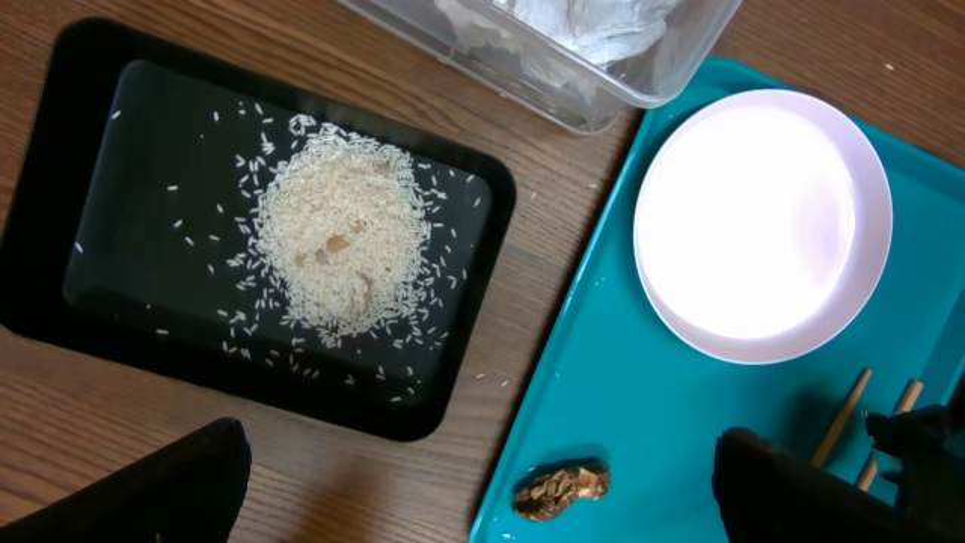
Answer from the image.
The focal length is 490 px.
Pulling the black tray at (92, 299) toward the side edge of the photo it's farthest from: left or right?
Right.
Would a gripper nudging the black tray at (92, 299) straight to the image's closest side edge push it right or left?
Left.
